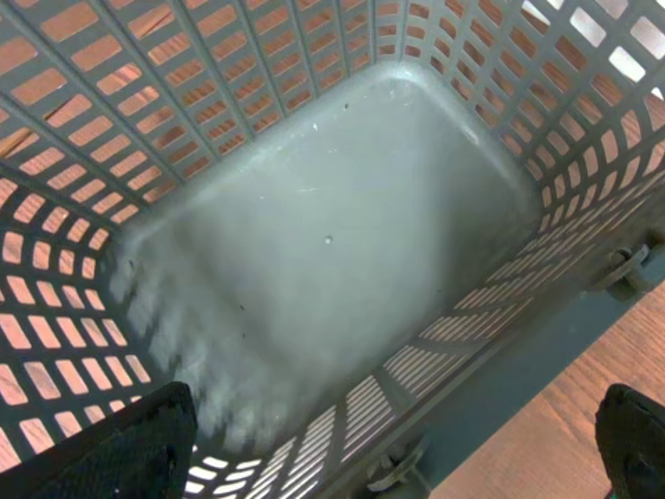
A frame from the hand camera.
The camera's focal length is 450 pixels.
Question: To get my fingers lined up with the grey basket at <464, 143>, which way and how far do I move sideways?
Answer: 69 mm to the right

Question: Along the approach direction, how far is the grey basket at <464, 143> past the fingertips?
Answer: 359 mm

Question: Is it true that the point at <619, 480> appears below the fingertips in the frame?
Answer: yes

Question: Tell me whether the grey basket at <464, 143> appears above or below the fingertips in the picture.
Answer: above

